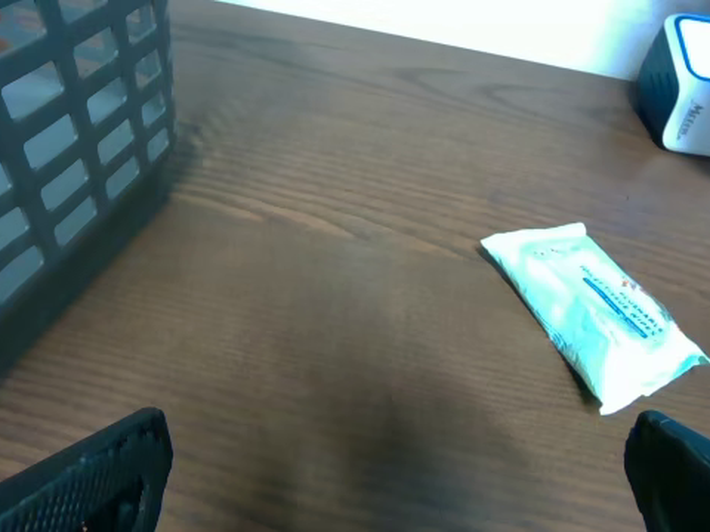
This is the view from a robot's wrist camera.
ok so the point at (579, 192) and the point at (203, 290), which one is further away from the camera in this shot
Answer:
The point at (579, 192)
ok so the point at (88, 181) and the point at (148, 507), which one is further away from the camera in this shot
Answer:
The point at (88, 181)
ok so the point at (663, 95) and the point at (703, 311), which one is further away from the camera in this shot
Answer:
The point at (663, 95)
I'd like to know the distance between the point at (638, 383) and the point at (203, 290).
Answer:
24.1 centimetres
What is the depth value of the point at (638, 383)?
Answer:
23.7 centimetres
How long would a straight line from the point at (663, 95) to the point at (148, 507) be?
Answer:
51.2 centimetres
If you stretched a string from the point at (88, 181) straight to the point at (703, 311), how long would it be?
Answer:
36.6 centimetres
